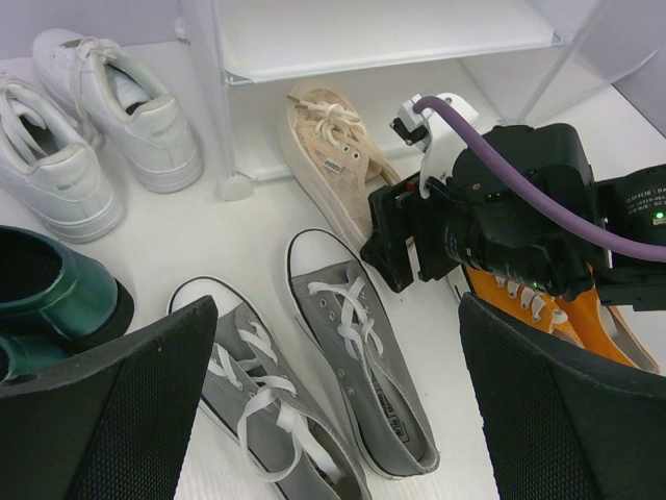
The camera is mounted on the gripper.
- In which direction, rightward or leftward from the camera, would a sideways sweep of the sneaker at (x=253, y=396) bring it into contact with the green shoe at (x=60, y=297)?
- Leftward.
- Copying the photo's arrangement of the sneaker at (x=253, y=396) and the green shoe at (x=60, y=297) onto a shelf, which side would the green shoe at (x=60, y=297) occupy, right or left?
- Left.
